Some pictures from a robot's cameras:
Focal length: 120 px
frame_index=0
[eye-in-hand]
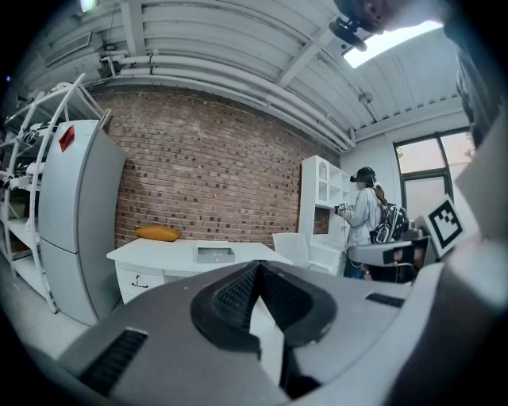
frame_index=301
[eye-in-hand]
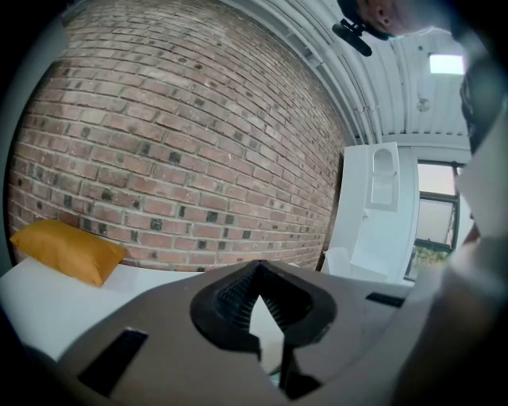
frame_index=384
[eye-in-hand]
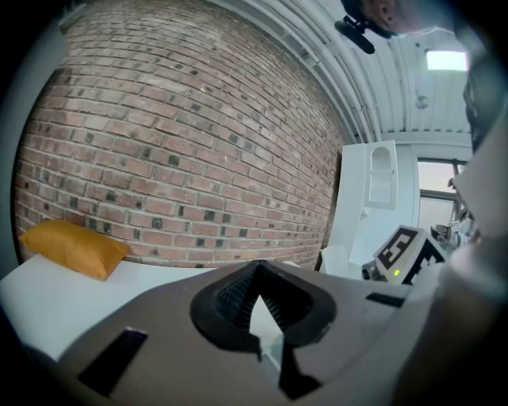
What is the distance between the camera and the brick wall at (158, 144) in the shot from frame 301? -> Around 31 centimetres.
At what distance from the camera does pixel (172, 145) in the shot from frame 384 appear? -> Around 36 centimetres.
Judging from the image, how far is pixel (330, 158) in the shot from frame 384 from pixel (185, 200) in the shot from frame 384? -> Around 123 centimetres.
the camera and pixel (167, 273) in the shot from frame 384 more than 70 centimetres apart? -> No.
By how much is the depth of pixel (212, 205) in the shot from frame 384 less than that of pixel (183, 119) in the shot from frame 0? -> 59 centimetres.
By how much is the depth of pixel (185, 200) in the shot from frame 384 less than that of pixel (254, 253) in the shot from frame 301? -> 17 centimetres.
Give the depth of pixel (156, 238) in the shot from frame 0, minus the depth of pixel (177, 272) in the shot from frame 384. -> 45 centimetres.
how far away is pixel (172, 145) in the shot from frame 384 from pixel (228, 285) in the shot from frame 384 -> Around 48 centimetres.
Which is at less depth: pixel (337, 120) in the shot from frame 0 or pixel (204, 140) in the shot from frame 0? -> Pixel (204, 140) in the shot from frame 0.
